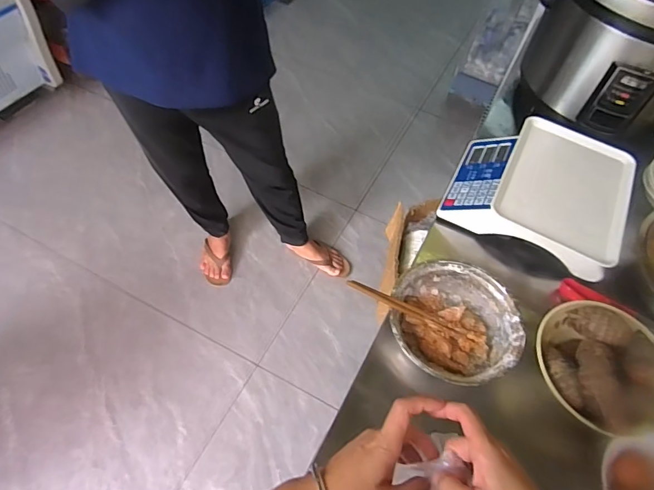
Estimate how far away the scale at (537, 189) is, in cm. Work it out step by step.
Opposite edges: (461, 158), (625, 228)
Actual span ≈ 34.1 cm
Span in the image = √((625 - 461)² + (228 - 158)²) = 178 px
Focal length ≈ 440 px
Depth = focal length · actual span / span in the image = 440 · 34.1 / 178 = 84.3 cm
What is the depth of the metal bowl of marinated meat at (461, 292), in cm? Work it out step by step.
Opposite edges: (389, 322), (521, 322)
Actual span ≈ 20.9 cm
Span in the image = 521 - 389 = 132 px
Depth = focal length · actual span / span in the image = 440 · 20.9 / 132 = 69.7 cm
